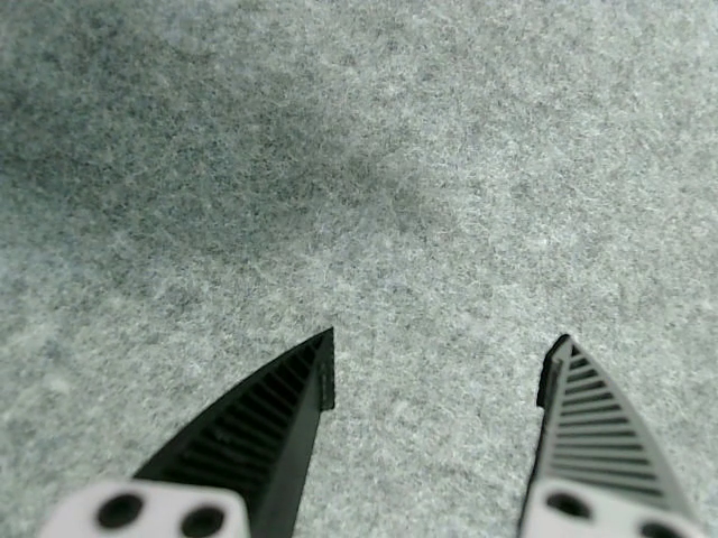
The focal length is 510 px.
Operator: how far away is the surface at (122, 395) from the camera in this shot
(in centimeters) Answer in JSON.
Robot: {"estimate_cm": 13.9}
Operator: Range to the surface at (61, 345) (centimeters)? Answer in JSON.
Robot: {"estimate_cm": 13.7}
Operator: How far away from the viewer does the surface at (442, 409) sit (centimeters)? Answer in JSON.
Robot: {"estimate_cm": 15.4}
